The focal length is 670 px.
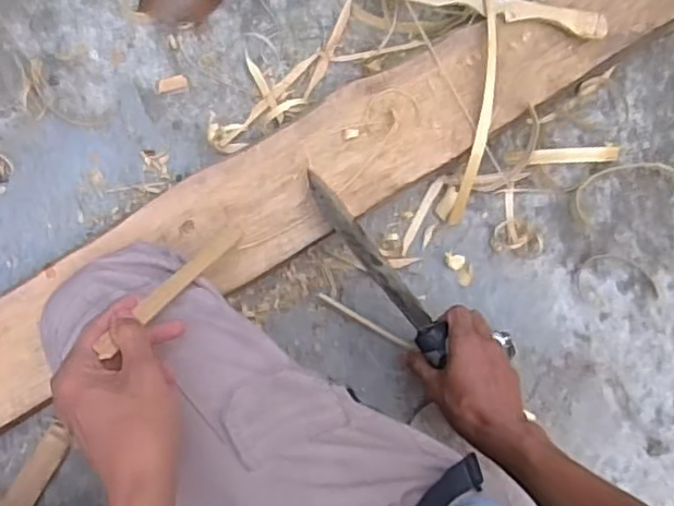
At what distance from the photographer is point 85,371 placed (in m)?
0.403

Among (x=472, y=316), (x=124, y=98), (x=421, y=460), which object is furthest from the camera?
(x=124, y=98)

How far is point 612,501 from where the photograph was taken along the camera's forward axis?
1.472 feet

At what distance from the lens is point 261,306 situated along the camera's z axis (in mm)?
702

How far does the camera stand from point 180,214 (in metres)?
0.655

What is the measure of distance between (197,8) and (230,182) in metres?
0.195

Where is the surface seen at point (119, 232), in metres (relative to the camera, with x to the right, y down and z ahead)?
(-0.219, -0.020, 0.647)

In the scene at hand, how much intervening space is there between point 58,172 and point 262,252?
0.244 m

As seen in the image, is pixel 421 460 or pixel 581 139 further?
pixel 581 139

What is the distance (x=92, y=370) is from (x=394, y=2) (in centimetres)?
51.8

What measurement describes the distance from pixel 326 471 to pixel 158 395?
0.415 feet

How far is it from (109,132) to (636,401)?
2.051ft

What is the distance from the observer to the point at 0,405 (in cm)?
62.2

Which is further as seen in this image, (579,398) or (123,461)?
(579,398)

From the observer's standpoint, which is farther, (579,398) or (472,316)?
(579,398)

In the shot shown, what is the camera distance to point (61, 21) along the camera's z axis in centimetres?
71.1

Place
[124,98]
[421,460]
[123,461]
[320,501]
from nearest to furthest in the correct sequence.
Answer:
1. [123,461]
2. [320,501]
3. [421,460]
4. [124,98]

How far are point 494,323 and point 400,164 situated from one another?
198mm

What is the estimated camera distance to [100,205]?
69.7cm

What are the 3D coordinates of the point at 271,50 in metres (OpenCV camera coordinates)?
(-0.073, -0.218, 0.723)

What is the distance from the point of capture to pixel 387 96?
2.216ft

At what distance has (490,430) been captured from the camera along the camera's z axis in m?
0.553

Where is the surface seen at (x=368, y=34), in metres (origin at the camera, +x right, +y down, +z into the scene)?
(0.030, -0.235, 0.738)
